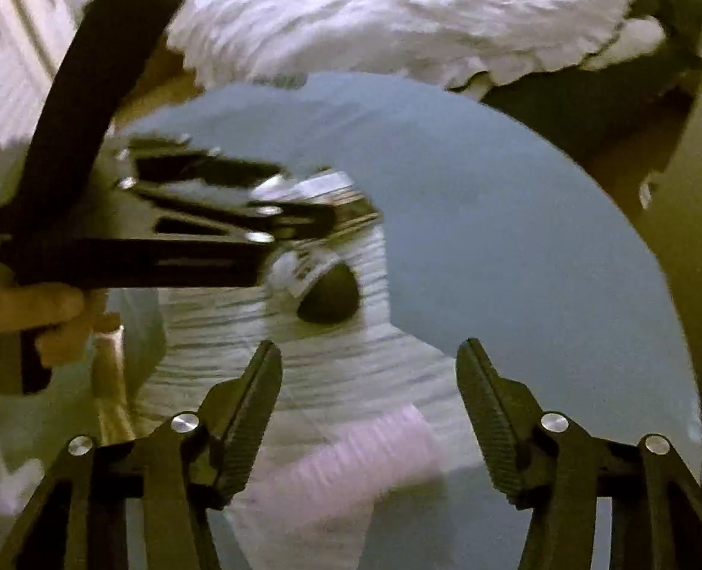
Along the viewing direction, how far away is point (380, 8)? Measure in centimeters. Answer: It's roughly 46.7 centimeters from the lens.
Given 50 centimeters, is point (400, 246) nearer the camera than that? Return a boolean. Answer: True
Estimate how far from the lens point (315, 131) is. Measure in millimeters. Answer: Depth: 264 millimeters.
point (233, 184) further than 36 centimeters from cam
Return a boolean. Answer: False
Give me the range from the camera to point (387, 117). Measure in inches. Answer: The depth is 10.2 inches.
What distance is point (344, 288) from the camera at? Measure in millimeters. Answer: It's about 184 millimeters away.
